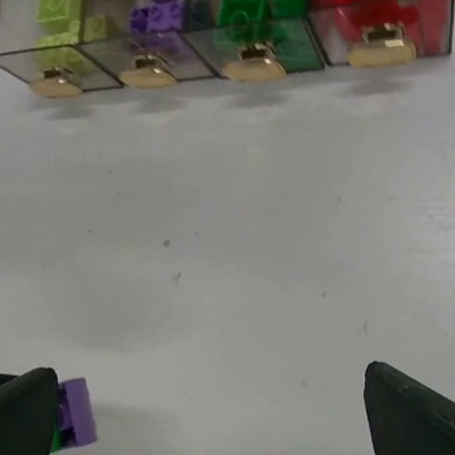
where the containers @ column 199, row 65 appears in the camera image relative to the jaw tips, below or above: above
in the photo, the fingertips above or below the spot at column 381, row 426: above
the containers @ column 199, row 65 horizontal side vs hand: left
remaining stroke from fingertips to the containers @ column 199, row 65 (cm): 28.8
